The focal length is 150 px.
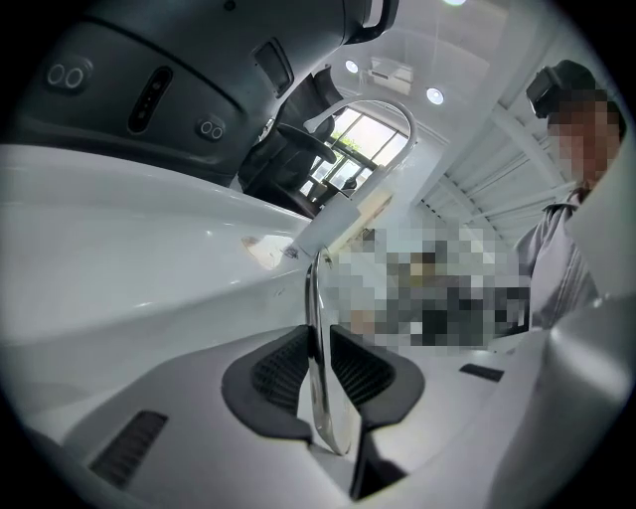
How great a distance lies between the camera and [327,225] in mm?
238

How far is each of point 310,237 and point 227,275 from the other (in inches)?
6.17

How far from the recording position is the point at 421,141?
3.481m

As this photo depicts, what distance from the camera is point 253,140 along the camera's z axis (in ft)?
0.950

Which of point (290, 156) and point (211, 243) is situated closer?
point (211, 243)

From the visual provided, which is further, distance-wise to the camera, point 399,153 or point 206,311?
point 399,153

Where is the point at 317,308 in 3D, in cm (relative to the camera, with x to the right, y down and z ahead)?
(-0.1, 4.3, 11.2)

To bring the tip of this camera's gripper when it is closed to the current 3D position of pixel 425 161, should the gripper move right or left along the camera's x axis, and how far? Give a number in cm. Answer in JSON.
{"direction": "right", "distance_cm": 318.6}

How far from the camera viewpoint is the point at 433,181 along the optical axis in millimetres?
2646

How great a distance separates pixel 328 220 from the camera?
235mm

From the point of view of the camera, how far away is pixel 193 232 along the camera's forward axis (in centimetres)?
10.0

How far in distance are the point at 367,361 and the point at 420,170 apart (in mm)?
5300

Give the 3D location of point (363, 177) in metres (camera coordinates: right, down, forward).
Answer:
(1.589, -2.718, 4.924)

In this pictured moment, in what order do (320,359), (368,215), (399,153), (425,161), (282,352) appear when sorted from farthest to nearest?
(425,161), (368,215), (399,153), (320,359), (282,352)

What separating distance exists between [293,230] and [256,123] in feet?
0.825

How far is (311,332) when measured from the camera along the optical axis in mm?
102

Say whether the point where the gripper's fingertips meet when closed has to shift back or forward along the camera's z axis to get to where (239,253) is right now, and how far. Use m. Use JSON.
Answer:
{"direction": "forward", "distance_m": 0.024}

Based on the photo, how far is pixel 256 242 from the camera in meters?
0.168

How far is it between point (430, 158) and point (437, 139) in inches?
27.84

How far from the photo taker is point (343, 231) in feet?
0.847

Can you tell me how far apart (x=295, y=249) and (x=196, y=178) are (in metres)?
0.161

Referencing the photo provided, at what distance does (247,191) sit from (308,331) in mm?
564

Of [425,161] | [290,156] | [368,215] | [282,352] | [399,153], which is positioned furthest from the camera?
[425,161]

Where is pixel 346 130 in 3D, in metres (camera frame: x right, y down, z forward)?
(1.087, -4.863, 4.920)

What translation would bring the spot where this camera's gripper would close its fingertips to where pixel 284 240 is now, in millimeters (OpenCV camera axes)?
(-60, -73, 115)

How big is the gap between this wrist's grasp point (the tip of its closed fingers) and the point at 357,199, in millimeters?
212

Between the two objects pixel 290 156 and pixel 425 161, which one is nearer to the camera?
pixel 290 156
